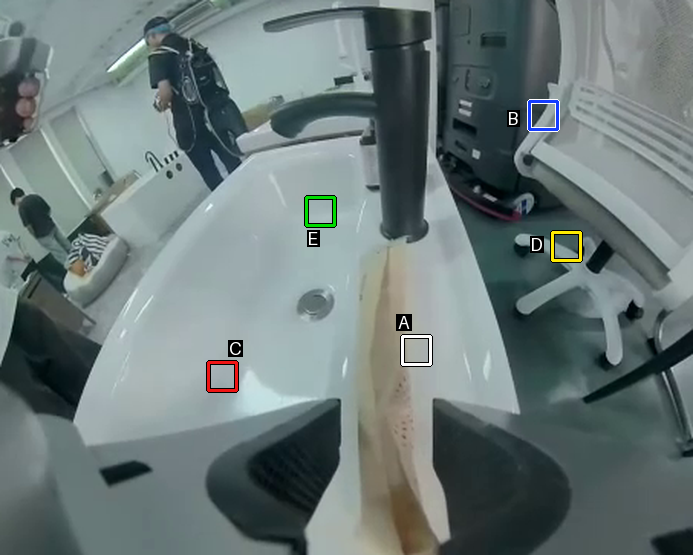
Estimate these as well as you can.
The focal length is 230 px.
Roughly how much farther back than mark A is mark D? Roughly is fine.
around 53 centimeters
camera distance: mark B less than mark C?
no
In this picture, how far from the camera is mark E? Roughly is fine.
around 47 centimeters
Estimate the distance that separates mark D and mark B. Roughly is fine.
around 59 centimeters
